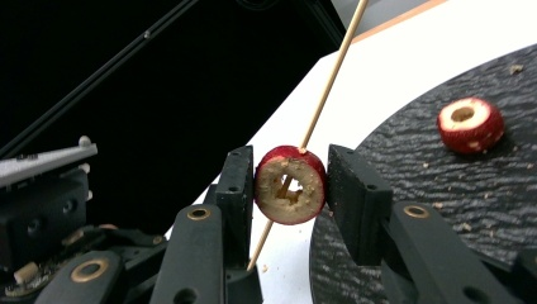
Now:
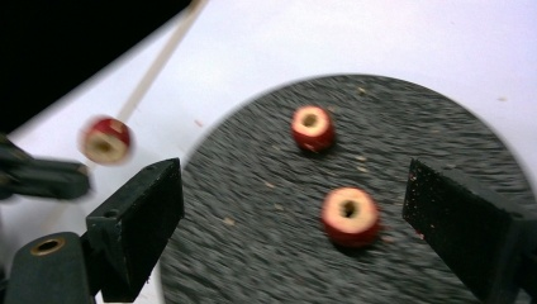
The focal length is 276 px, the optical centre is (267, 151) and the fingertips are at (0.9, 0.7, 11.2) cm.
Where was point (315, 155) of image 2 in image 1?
[484, 153]
